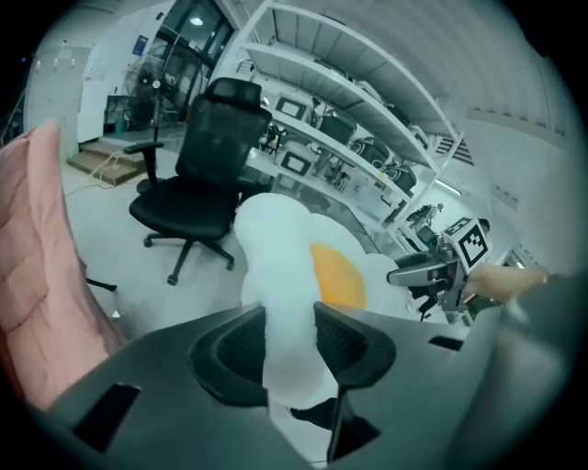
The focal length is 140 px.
Q1. Give the pixel coordinates of the black office chair.
A1. (198,184)

Q2. Depth to the spot at (201,246), please. Measure in inches.
A2. Approx. 36.4 in.

